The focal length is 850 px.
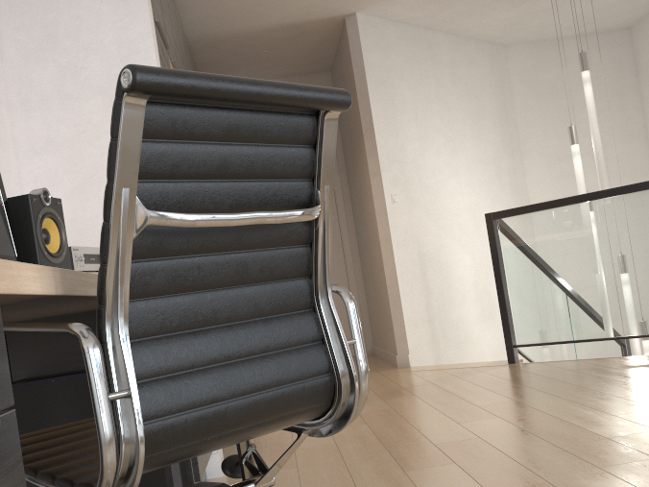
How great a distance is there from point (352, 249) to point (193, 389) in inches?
265

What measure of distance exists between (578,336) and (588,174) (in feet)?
10.7

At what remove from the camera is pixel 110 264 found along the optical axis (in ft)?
3.84

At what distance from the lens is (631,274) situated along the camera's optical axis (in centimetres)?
508

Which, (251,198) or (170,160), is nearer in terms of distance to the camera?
(170,160)

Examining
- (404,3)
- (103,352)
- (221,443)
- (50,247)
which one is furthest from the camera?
(404,3)

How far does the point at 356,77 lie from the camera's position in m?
6.54

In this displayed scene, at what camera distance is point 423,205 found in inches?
268

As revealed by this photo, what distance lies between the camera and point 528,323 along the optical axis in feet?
18.1

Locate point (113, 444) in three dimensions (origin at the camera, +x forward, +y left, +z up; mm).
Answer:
(1126, 283, -270)

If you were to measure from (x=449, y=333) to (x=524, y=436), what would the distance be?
11.8ft

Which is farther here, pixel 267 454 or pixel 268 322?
pixel 267 454

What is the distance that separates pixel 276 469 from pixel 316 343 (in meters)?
0.26

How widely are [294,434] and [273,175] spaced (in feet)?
9.28

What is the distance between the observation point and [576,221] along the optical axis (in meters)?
5.28

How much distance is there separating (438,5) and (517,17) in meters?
1.03

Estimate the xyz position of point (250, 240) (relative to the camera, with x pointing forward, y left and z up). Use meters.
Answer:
(1.39, 0.12, 0.00)

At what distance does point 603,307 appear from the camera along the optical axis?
5.20 metres

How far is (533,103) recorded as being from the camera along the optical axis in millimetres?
8200

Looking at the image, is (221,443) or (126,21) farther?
(126,21)

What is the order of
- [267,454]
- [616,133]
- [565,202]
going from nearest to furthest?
1. [267,454]
2. [565,202]
3. [616,133]

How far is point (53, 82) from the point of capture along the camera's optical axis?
132 inches

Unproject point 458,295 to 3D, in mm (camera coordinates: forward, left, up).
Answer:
(6980, -1093, -426)
